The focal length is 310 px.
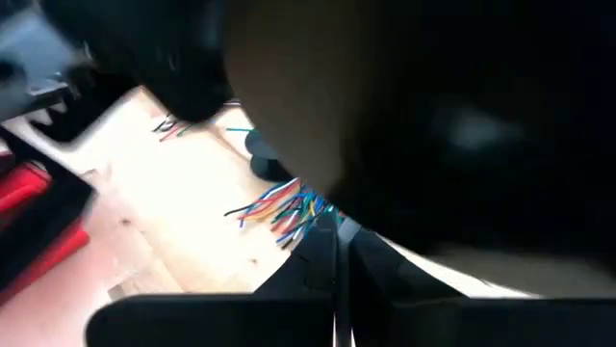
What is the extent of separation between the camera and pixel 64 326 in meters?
0.226

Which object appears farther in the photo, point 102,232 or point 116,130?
point 116,130

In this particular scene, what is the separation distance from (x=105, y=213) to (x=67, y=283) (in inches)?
2.85

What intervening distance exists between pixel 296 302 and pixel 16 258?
0.077m

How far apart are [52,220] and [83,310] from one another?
210 millimetres

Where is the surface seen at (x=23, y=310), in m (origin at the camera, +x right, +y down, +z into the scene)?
(-0.217, 0.103, 0.233)

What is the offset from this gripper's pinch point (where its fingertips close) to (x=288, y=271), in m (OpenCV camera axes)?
(-0.015, 0.002, -0.044)

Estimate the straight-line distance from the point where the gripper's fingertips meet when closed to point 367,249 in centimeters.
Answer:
3.1

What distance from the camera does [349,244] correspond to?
0.085 meters

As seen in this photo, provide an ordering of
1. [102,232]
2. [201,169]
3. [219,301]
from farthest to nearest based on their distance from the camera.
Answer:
[201,169], [102,232], [219,301]

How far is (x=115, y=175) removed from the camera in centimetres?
33.9

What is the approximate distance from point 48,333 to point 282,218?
0.194 m

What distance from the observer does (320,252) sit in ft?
0.247

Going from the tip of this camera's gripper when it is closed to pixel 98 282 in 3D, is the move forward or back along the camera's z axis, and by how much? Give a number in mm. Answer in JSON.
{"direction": "forward", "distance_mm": 141}

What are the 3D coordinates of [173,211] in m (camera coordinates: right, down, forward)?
(-0.134, 0.036, 0.305)

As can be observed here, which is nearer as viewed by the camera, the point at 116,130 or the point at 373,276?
the point at 373,276

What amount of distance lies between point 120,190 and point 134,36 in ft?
1.021

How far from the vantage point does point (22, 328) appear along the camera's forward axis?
225 mm

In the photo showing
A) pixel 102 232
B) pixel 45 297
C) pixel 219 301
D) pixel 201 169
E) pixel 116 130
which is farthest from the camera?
pixel 116 130

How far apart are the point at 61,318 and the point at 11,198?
0.137m

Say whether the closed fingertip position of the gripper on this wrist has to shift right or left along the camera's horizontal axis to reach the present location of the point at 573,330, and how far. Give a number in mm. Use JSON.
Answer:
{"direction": "right", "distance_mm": 20}

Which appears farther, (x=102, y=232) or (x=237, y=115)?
(x=237, y=115)

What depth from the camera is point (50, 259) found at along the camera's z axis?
0.831 ft

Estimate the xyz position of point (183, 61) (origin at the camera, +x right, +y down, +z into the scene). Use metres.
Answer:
(-0.028, -0.025, 0.067)

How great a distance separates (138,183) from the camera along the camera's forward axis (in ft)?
1.086

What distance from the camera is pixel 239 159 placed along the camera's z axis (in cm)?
36.3

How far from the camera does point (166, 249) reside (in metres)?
0.275
